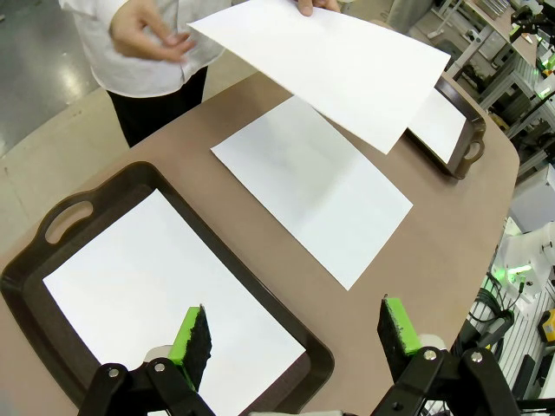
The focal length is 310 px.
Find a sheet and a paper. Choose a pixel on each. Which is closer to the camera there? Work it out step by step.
Sheet: pixel (438, 123), depth ≈ 63.6 cm
Paper: pixel (316, 184), depth ≈ 49.3 cm
Compare the depths: 49.3 < 63.6
Answer: paper
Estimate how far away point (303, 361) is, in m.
0.380
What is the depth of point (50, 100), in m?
1.329
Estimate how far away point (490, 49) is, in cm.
293.4
